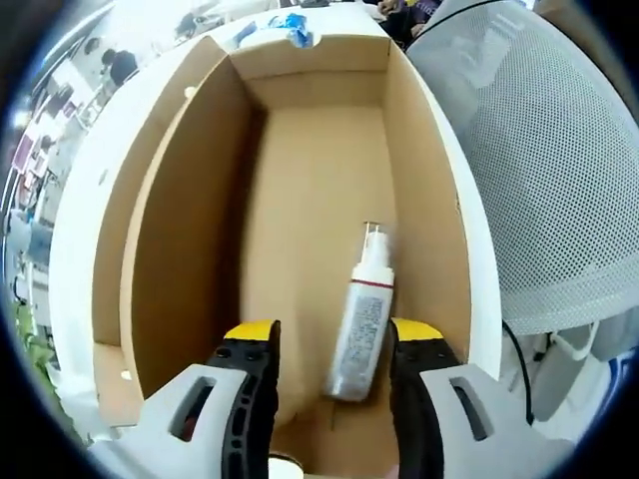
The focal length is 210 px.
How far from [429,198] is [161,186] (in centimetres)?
15.3

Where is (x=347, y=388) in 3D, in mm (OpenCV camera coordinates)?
(13, 101, 107)

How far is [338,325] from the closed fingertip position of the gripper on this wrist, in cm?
2.7

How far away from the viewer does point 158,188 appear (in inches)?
3.62

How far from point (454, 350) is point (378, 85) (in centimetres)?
22.3

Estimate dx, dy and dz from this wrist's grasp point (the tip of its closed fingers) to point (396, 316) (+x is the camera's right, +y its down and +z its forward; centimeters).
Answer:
(5.4, 1.4, 1.9)

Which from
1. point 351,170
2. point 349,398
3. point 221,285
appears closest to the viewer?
point 349,398

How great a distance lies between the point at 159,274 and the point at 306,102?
0.209 metres

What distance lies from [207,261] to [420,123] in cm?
17.2

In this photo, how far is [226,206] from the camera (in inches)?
6.54

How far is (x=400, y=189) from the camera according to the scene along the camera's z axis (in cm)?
15.2

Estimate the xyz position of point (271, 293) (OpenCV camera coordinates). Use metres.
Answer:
(-0.043, 0.047, 0.151)

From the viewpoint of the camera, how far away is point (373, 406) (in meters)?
0.120

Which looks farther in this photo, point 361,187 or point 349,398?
point 361,187

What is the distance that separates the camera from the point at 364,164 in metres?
0.178

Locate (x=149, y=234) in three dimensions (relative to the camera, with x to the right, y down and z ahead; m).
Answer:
(-0.099, 0.001, 0.085)

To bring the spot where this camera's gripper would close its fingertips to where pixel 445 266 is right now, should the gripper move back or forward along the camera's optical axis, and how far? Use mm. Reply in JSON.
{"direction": "back", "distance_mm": 40}

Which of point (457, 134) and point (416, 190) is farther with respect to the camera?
point (457, 134)

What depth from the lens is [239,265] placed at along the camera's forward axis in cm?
15.8

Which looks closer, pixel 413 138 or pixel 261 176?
pixel 413 138

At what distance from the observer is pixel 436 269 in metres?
0.093

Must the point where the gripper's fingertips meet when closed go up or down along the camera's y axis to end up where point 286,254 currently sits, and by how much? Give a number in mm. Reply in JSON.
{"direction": "up", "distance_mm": 32}

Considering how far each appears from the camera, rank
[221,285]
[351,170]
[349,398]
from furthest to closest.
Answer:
[351,170]
[221,285]
[349,398]

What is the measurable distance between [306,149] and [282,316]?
147 mm

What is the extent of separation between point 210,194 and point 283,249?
0.240ft

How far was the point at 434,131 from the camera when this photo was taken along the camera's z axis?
87mm

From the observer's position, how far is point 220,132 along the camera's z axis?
5.86 inches
